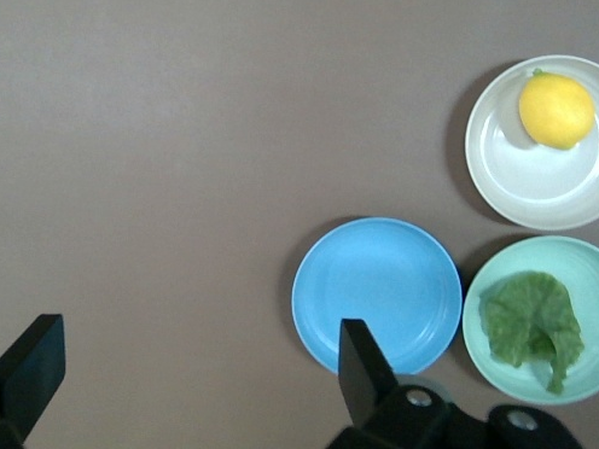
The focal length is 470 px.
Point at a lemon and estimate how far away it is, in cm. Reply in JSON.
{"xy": [556, 109], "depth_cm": 49.5}
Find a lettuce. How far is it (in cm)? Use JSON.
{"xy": [531, 318], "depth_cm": 55.4}
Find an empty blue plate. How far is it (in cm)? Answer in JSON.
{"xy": [377, 293], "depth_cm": 56.5}
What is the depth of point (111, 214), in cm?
58.0
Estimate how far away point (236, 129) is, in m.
0.567
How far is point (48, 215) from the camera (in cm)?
58.3
